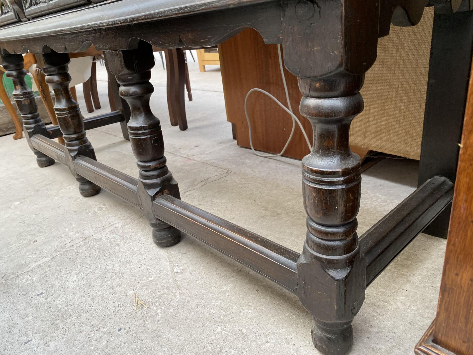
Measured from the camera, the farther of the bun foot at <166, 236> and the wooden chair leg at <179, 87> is the wooden chair leg.
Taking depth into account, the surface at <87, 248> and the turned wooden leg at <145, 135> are 0.36 meters apart.
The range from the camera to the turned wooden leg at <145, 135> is 1.25 meters.
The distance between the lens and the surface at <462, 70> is 1.13 meters.
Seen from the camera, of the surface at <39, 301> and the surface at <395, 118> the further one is the surface at <395, 118>.
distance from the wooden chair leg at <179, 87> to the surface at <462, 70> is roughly 1.42 meters
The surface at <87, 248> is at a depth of 1.37 meters.
